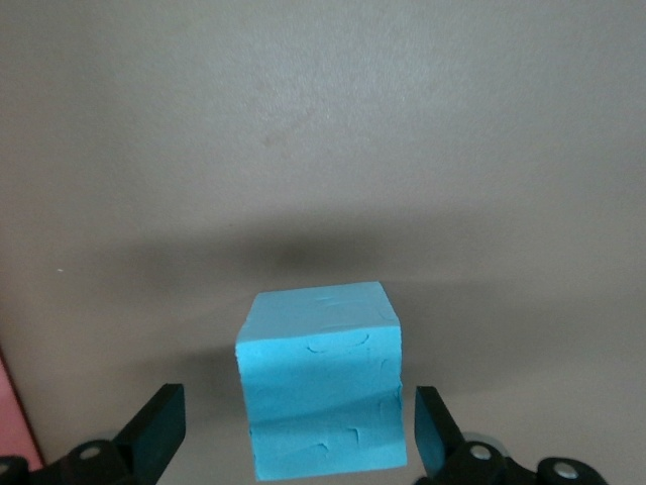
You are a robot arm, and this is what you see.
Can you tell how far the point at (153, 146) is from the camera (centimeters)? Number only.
18.2
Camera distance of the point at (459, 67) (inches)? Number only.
7.0
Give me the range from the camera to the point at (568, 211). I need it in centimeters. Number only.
19.1
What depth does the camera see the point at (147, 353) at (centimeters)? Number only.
20.3
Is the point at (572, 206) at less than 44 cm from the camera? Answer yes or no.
yes
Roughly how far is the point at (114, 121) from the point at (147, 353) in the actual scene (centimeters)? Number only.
11.6
